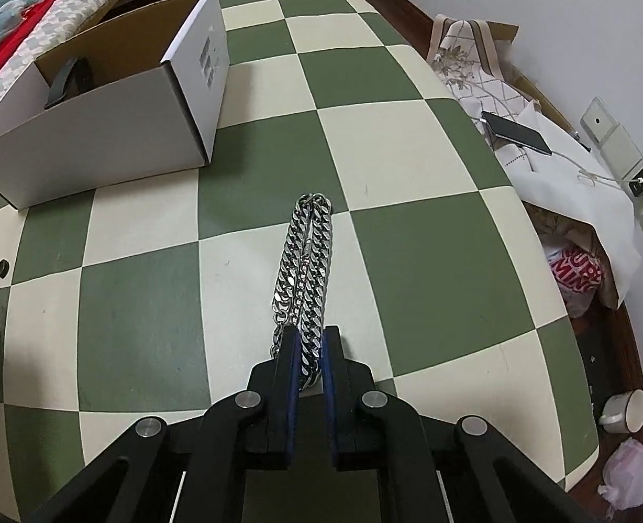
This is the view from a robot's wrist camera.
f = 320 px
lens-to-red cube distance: not found
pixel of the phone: (x=516, y=133)
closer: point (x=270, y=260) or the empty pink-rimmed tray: no empty pink-rimmed tray in view
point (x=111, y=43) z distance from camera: 17.1 cm
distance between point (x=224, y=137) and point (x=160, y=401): 15.1 cm
